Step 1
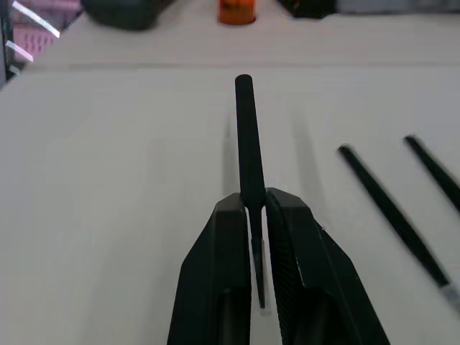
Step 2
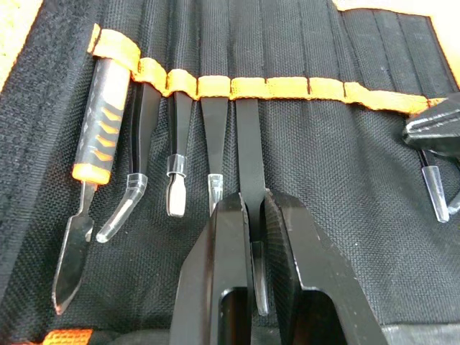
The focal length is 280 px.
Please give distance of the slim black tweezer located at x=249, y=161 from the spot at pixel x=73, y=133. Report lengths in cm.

Around 6.1 centimeters

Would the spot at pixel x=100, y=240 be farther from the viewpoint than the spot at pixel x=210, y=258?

Yes

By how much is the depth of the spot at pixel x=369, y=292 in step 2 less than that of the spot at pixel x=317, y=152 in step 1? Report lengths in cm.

8.5 centimeters

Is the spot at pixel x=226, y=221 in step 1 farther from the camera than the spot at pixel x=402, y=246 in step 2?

No

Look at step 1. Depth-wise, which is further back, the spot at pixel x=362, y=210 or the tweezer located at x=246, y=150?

The spot at pixel x=362, y=210

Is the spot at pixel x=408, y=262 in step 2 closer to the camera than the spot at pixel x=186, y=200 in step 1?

Yes

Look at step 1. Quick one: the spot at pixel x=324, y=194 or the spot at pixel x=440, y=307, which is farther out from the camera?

The spot at pixel x=324, y=194

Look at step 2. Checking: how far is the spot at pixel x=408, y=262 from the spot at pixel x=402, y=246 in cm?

Around 0.6 centimeters

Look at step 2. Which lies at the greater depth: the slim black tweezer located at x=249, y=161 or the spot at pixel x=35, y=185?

The slim black tweezer located at x=249, y=161

